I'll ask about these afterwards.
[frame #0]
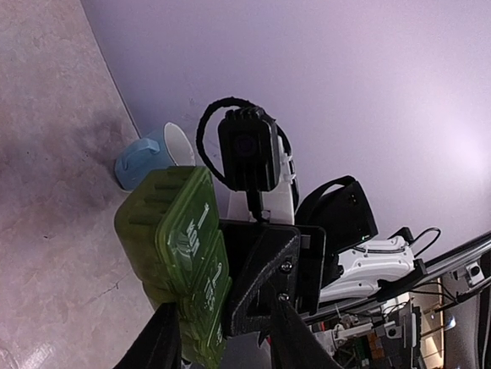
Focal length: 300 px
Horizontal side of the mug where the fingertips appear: right
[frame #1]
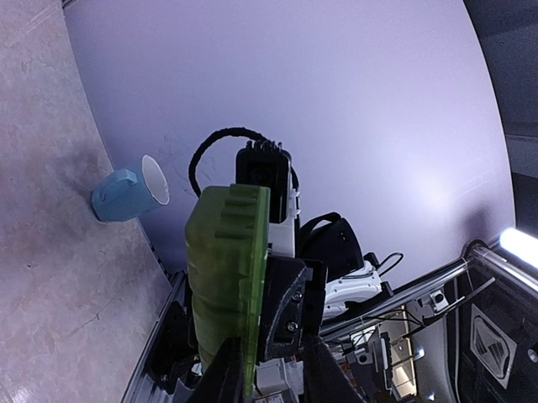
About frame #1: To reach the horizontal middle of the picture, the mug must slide right.
